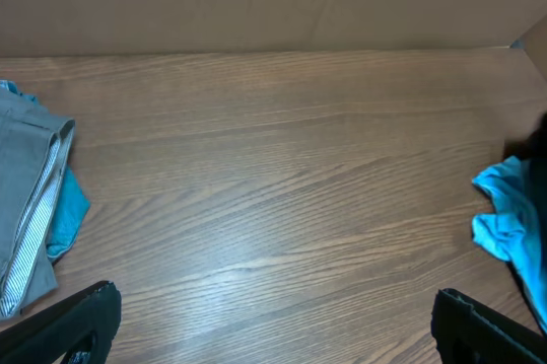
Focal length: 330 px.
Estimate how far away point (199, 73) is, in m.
0.57
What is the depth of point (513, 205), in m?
0.62
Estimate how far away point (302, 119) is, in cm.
58.9
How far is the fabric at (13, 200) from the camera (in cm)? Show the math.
Real span: about 23.7 cm
Opposite edges: (13, 94), (13, 315)
Apparent span = 315 - 94 = 221 px
Depth = focal length * real span / apparent span = 330 * 23.7 / 221 = 35.4 cm
